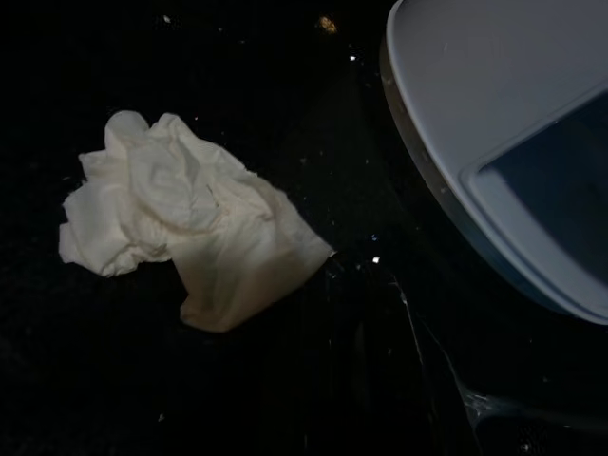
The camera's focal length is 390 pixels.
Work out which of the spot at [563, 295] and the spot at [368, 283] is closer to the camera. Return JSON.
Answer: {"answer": "spot at [368, 283]"}
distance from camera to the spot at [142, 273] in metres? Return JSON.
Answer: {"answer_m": 0.117}
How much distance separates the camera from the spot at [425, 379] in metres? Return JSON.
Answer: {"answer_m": 0.070}
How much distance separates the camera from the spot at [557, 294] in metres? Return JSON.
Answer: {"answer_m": 0.164}
